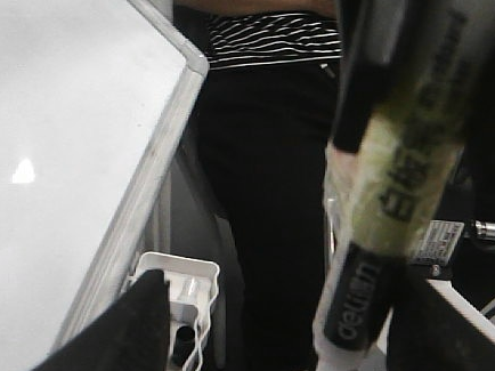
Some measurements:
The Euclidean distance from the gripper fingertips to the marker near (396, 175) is 44 mm.
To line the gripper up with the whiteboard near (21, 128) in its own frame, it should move 137 mm to the left and 23 mm down.
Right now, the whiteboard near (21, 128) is 237 mm from the gripper tips.
